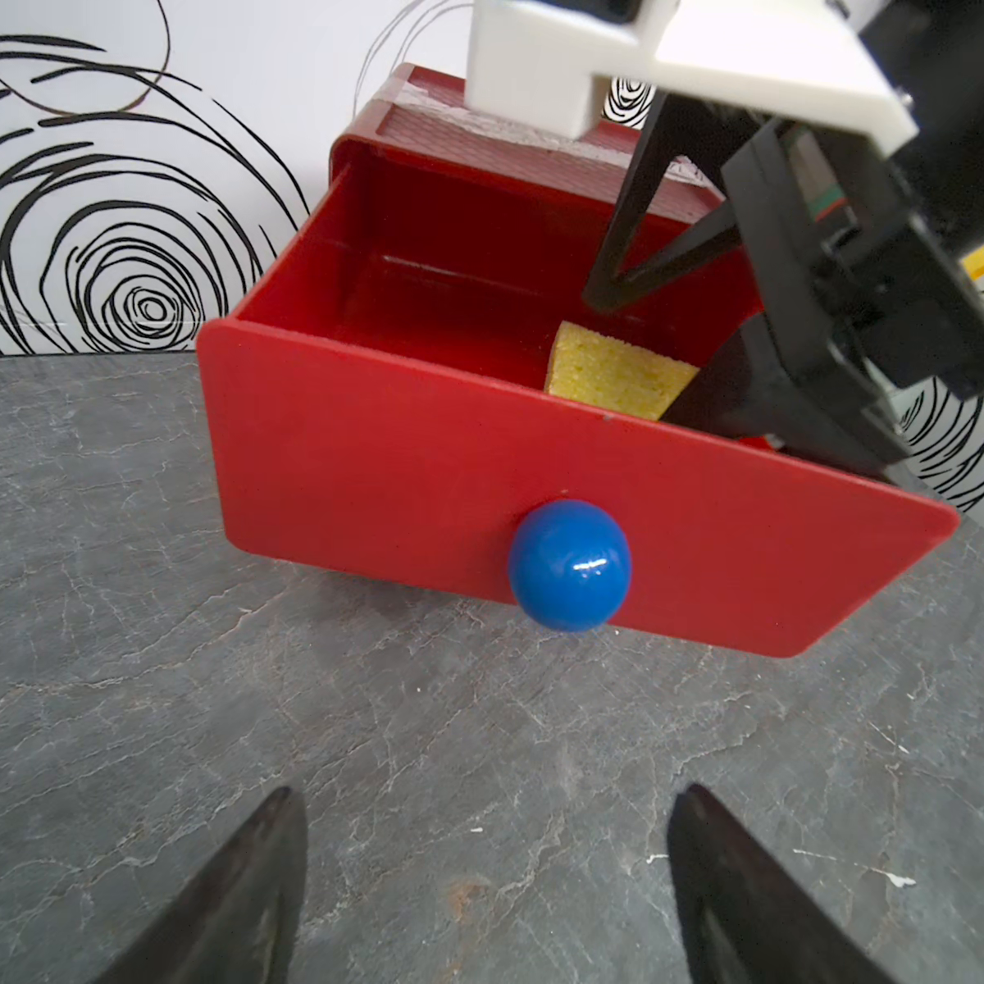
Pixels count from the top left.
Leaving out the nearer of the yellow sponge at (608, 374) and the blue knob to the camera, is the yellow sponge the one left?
yes

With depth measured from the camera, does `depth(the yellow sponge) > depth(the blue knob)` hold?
yes

